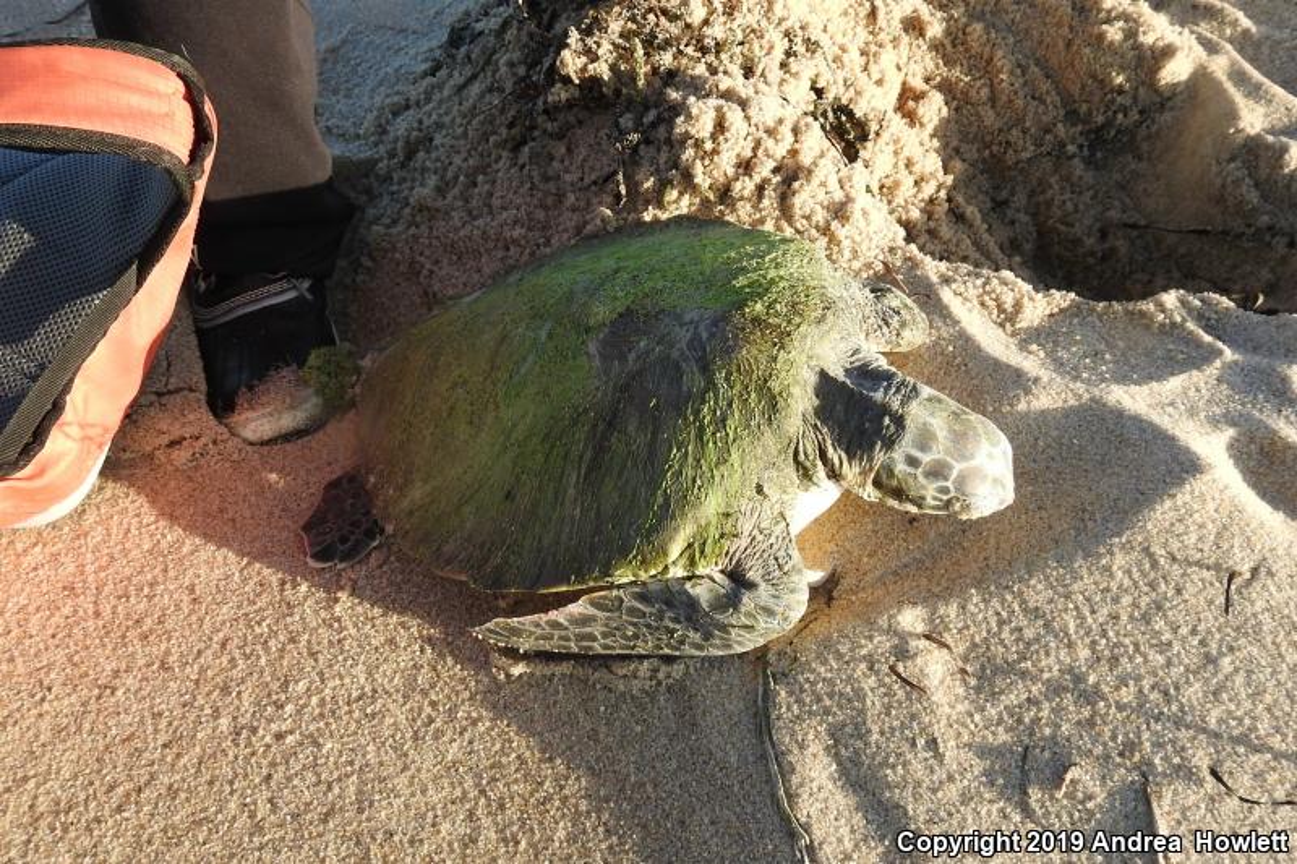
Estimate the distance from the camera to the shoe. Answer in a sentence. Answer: It's roughly 1087 millimeters from the lens.
